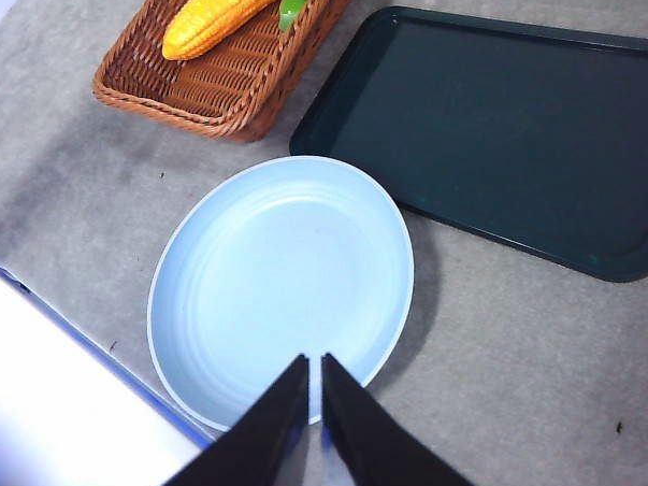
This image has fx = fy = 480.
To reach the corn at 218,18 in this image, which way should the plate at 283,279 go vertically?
up
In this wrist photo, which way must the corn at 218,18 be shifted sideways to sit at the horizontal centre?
right
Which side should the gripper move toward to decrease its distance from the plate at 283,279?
left
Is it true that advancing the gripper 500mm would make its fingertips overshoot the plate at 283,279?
Yes
